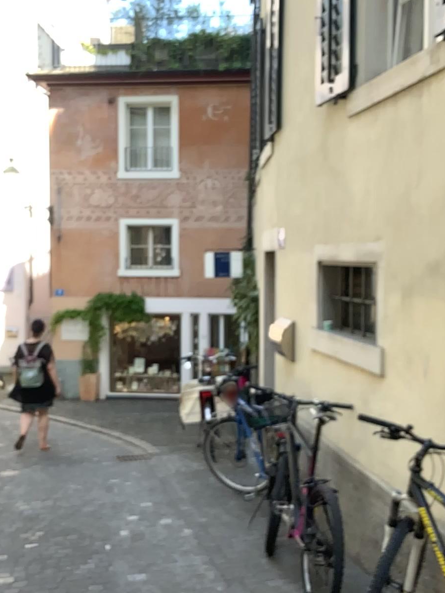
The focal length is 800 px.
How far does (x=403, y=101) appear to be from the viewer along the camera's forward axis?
13.6 ft

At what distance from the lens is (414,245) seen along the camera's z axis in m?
4.03

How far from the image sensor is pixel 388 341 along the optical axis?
4386 mm

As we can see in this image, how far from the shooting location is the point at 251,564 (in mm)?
4842

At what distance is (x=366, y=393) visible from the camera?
470cm

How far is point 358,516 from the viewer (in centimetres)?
474

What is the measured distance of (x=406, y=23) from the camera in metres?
4.57
